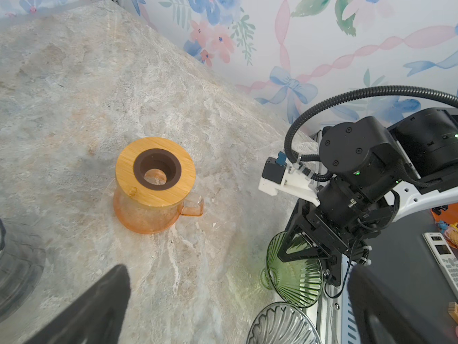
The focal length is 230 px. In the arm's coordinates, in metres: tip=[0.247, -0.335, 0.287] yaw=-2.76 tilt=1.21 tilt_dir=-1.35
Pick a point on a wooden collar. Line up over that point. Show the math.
Wooden collar: at (153, 190)
Where the gripper would land: (153, 331)
Offset right in the image ≈ -0.042 m
Offset up in the image ≈ 0.124 m
Image right, in the arm's axes = (cos(yaw), sin(yaw)) = (cos(-2.76), sin(-2.76)) = (-0.928, -0.372)
Image up, in the arm's axes = (-sin(yaw), cos(yaw)) = (0.372, -0.928)
Move = offset right · image right + offset up · image up = -0.042 · (-0.928, -0.372) + 0.124 · (0.372, -0.928) = (0.085, -0.099) m
New position = tip + move = (0.247, -0.335) + (0.085, -0.099) = (0.332, -0.434) m
Length of the move = √(0.085² + (-0.099)²) = 0.130 m
Lined up before the move (within 0.02 m)? 0.130 ≥ 0.02, so no
